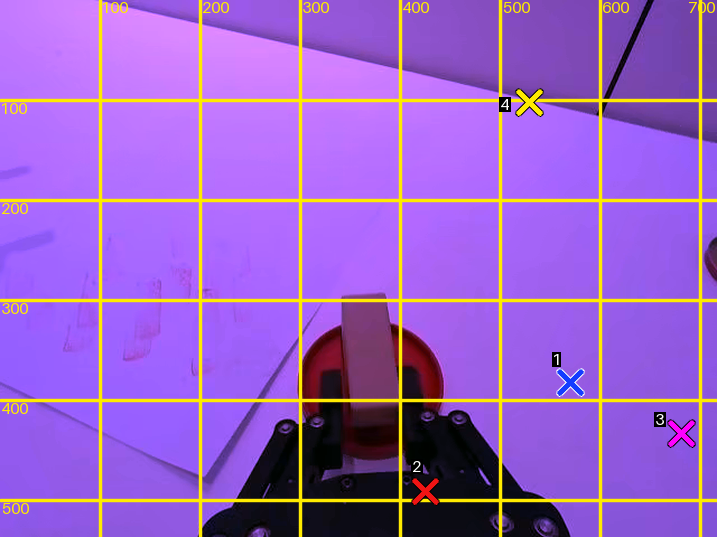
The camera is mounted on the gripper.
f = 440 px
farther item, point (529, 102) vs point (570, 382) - Point (529, 102)
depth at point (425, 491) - 11 centimeters
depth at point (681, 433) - 21 centimeters
